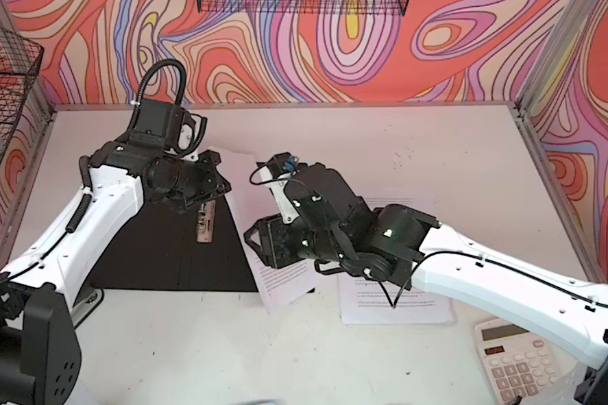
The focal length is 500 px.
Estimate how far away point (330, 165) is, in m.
1.127
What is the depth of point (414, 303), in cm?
91.7
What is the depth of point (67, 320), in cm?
46.1
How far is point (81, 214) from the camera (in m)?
0.528
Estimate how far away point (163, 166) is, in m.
0.650
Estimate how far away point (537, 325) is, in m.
0.471
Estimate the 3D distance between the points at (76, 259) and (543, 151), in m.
1.131
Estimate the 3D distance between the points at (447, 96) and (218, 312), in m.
0.791
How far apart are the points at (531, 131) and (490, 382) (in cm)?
69.4
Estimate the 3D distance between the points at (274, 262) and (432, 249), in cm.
21.5
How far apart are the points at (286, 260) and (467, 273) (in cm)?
24.3
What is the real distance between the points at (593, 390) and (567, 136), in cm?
80.3
